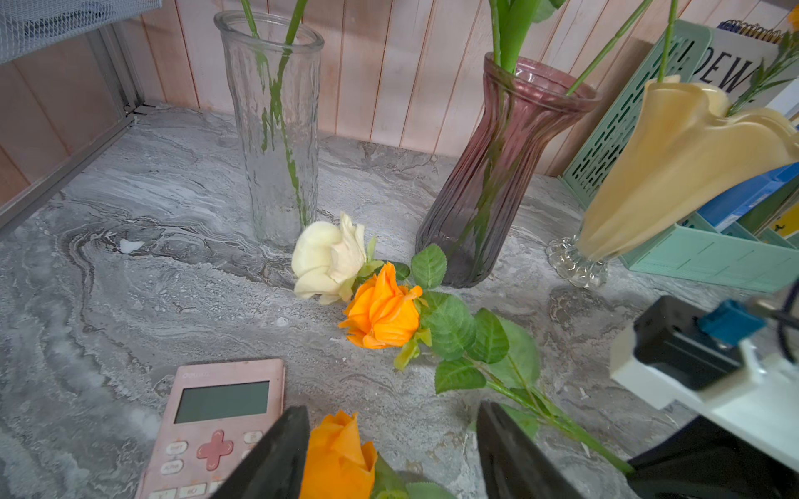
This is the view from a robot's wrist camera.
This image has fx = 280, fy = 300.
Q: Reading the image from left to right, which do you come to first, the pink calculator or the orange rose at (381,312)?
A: the pink calculator
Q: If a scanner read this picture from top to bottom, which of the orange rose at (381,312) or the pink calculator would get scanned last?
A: the pink calculator
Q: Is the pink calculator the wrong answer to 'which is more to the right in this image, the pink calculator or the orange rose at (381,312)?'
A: yes
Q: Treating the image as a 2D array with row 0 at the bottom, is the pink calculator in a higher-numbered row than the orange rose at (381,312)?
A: no
